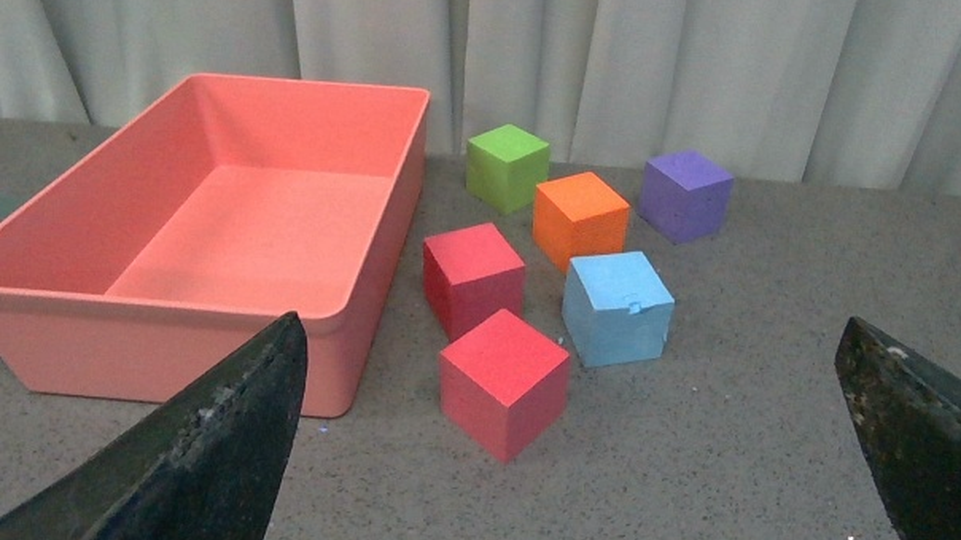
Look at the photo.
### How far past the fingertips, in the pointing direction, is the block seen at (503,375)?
Looks like 20.5 centimetres.

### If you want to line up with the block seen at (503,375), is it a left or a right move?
Should be left.

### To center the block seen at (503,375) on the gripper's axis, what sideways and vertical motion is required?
It's 1.1 centimetres left and 20.0 centimetres down.

